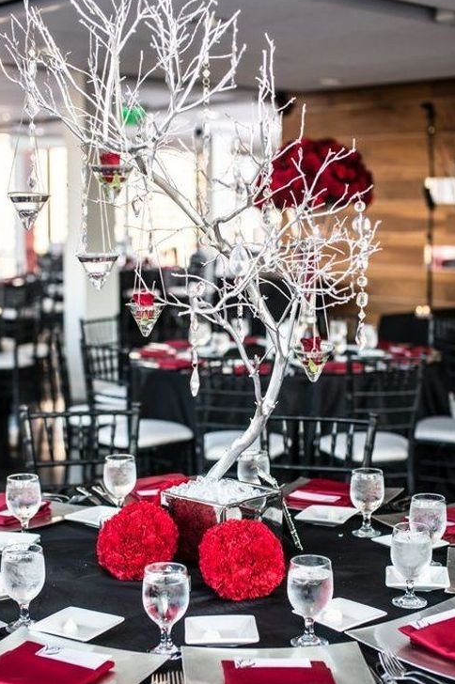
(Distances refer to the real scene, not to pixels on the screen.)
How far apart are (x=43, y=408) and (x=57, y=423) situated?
2.00 feet

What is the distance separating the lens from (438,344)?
7.57m

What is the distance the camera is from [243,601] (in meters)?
2.40

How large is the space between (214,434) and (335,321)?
4.80 feet

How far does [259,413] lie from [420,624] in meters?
0.60

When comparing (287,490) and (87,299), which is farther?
(87,299)

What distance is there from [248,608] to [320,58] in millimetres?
6657

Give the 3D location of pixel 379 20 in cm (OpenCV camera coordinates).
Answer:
(92, -195, 661)

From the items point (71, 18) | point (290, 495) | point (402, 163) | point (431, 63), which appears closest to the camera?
point (290, 495)

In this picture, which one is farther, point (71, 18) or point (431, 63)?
point (431, 63)

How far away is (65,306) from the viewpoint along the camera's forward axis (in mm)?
8860

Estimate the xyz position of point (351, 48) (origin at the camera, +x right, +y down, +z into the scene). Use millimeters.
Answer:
(891, -2117, 7853)

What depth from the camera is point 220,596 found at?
2.40m

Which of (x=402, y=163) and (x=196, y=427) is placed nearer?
(x=196, y=427)

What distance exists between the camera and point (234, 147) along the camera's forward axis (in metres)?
2.65

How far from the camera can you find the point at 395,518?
2997 millimetres

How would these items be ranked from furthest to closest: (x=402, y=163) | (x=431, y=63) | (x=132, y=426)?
(x=402, y=163) → (x=431, y=63) → (x=132, y=426)

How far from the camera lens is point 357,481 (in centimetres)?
281

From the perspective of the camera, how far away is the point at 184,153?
2599mm

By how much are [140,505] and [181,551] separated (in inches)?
7.1

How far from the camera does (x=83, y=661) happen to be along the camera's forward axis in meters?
2.04

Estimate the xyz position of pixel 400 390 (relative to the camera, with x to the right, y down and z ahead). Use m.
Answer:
(0.88, 0.25, 5.55)

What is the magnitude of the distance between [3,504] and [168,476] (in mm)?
530
